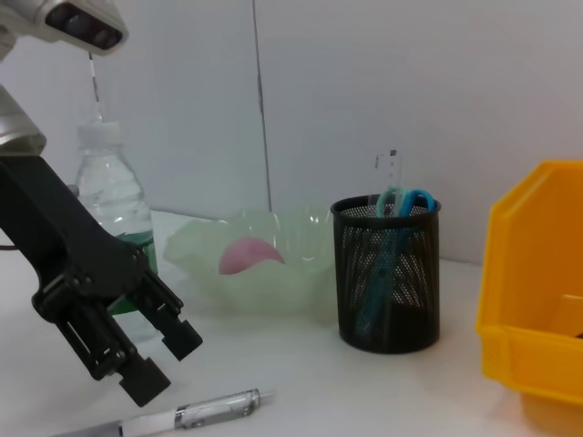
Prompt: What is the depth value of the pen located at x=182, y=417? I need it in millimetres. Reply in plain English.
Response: I'd say 332 mm.

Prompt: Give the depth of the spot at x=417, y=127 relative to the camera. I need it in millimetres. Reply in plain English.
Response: 588 mm or so.

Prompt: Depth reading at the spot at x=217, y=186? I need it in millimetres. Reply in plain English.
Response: Somewhere near 826 mm.

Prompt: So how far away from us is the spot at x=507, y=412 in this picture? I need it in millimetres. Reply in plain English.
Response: 330 mm, roughly.

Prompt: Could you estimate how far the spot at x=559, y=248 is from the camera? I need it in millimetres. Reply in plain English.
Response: 465 mm.

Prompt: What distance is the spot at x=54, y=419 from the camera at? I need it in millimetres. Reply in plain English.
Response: Approximately 351 mm.

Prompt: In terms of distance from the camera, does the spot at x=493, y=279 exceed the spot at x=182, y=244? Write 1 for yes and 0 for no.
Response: 0

